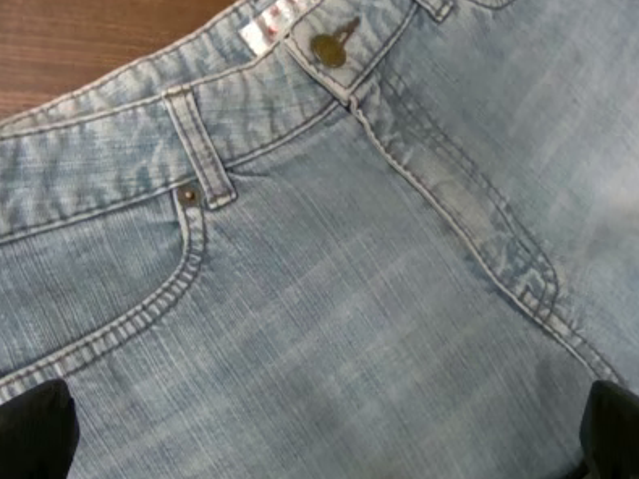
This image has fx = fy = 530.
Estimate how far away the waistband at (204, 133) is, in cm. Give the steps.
Physical size ≈ 7.3 cm
Opposite edges: (163, 51), (235, 196)
Apparent size = sqrt((235 - 163)^2 + (196 - 51)^2) = 162 px
Distance = focal length * physical size / apparent size = 530 * 7.3 / 162 = 23.9 cm
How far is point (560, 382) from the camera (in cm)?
26.2
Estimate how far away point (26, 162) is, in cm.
21.5
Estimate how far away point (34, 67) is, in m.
0.221
